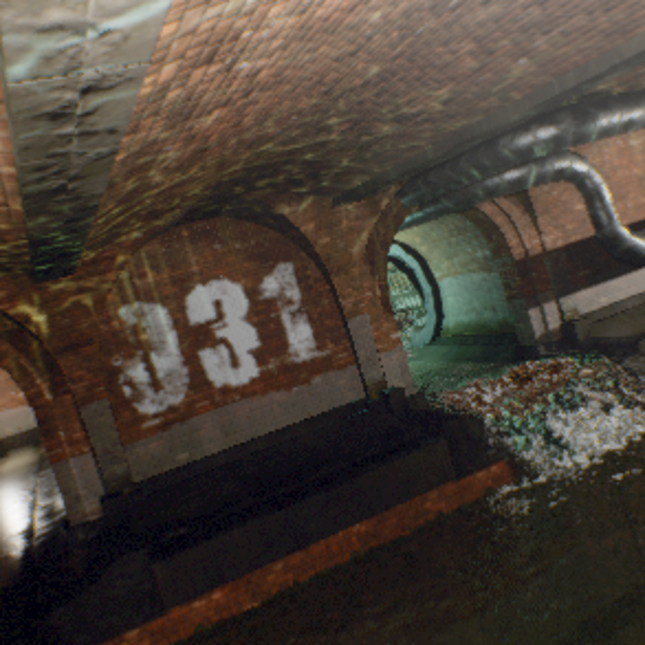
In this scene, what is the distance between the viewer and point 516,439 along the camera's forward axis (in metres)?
12.2

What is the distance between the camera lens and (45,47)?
99.9 inches

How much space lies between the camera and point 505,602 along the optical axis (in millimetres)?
12124

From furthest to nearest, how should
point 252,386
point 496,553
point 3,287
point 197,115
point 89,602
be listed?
point 252,386 > point 496,553 > point 3,287 > point 89,602 > point 197,115

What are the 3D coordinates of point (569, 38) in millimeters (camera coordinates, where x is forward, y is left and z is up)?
(5877, -2093, 2402)

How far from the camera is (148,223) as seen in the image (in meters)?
10.6

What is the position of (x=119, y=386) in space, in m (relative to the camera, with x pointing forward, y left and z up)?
(12.16, 3.44, -1.09)

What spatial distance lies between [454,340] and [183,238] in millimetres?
9554

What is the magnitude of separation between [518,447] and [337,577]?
386 centimetres

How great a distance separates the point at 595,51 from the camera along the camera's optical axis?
620cm

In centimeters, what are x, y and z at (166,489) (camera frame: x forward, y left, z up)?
(1215, 265, -286)

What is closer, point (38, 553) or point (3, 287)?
point (3, 287)

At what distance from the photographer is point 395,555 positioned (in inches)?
449

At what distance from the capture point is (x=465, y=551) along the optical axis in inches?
468

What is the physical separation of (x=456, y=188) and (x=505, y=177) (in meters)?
0.86

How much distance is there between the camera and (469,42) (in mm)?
5755

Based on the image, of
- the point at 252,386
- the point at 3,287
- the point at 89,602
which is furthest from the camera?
the point at 252,386

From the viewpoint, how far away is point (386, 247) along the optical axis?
14.1 metres

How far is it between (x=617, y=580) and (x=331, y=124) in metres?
10.6

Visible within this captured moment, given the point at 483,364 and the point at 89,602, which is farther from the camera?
the point at 483,364

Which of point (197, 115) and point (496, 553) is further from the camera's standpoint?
point (496, 553)

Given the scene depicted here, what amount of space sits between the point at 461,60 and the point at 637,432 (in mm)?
9728

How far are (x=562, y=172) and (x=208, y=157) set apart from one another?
776 centimetres
